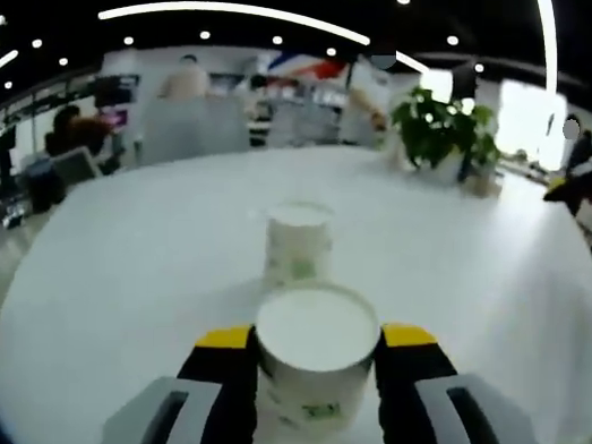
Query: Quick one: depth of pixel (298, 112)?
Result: It's 2.25m away.
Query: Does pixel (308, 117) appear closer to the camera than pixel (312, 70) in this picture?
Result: yes
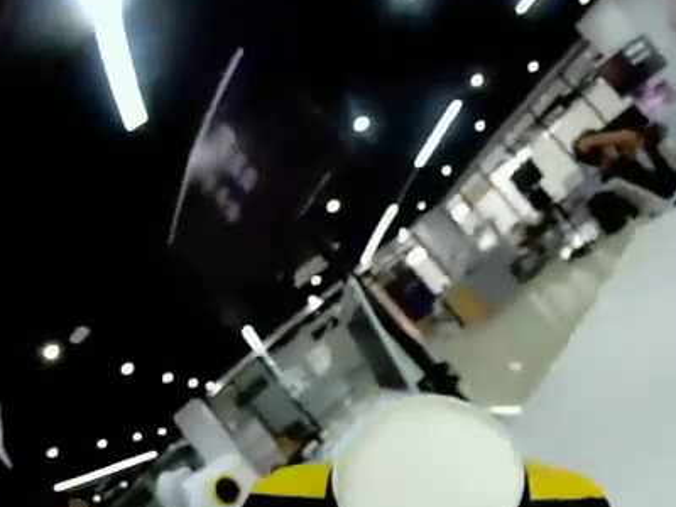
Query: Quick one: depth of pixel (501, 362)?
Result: It's 3.30m away.
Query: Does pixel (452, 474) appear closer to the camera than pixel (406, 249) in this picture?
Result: yes
